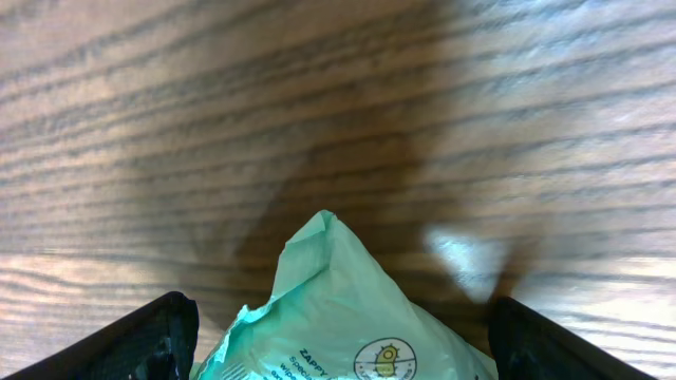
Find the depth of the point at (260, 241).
97 mm
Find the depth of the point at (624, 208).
76 mm
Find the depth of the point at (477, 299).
94 mm
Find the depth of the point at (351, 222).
89 mm
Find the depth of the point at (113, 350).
65 mm
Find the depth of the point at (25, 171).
99 mm
